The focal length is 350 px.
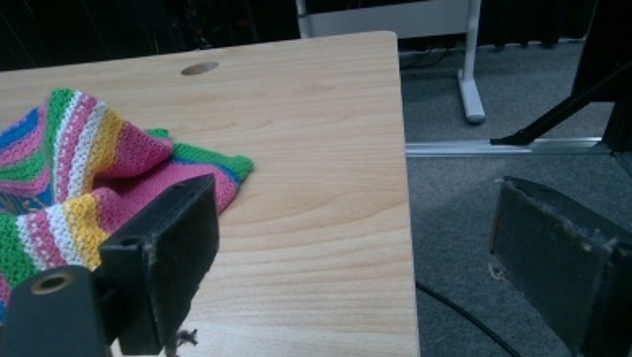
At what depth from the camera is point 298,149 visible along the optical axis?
259 mm

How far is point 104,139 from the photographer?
0.664ft

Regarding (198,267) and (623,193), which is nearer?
(198,267)

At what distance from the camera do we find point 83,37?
1534mm

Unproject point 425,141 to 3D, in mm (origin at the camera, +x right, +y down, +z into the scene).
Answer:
(432, -146, 1376)

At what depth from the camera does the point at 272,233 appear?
193 millimetres

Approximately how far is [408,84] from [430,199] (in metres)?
0.90

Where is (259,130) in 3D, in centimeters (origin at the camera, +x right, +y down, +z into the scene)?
(-4.7, -4.0, 29.3)

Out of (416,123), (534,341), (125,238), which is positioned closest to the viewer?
(125,238)

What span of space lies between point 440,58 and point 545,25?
0.56 metres

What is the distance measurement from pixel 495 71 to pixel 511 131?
614 mm

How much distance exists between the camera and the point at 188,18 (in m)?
1.65

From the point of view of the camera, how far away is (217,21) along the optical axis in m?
1.69

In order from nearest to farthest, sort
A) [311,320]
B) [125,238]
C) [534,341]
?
[125,238] → [311,320] → [534,341]

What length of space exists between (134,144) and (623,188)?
4.259 ft

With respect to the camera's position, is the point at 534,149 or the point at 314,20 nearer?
the point at 534,149

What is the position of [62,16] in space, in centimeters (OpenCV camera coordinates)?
(-106.9, -68.2, 148.2)

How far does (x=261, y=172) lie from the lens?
0.24 m

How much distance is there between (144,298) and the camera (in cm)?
6.4

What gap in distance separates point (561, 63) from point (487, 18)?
0.46 m

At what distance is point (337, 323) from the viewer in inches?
5.68

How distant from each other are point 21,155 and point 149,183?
0.08 meters

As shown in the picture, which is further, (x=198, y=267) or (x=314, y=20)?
(x=314, y=20)
